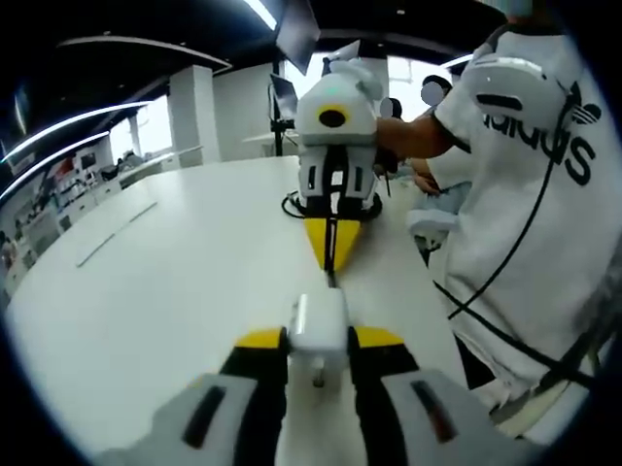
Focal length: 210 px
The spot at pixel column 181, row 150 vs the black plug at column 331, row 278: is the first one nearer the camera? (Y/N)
N
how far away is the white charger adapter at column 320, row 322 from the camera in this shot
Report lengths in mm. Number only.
109
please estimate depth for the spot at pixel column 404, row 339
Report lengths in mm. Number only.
131
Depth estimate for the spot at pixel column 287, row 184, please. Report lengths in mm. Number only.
460
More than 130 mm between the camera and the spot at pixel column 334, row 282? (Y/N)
Y
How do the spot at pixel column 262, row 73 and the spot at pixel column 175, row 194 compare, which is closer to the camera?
spot at pixel column 175, row 194
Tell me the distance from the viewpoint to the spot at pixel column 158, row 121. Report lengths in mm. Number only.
3728
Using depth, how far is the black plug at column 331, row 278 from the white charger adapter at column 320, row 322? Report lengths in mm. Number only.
86
